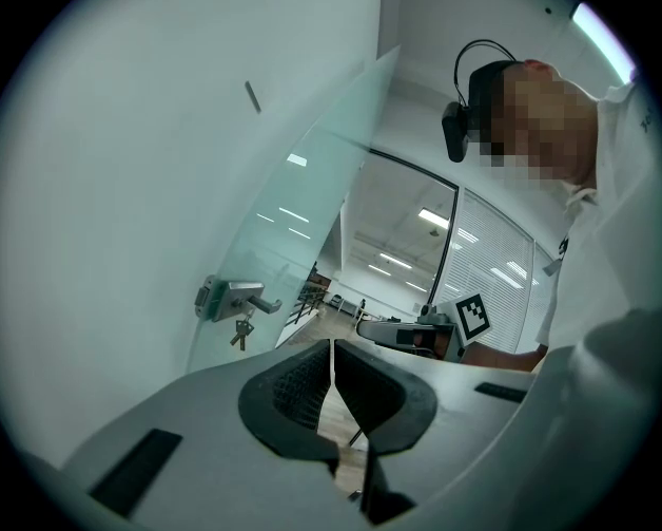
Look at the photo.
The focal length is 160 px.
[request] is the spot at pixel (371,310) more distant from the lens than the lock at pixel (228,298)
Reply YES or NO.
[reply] YES
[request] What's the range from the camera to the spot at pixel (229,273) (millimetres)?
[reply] Roughly 232 millimetres
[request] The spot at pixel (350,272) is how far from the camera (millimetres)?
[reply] Roughly 5235 millimetres
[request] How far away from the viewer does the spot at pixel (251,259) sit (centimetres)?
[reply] Roughly 28.7 centimetres
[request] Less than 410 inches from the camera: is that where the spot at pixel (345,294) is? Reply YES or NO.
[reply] YES
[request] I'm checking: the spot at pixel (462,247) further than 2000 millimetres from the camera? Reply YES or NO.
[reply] NO
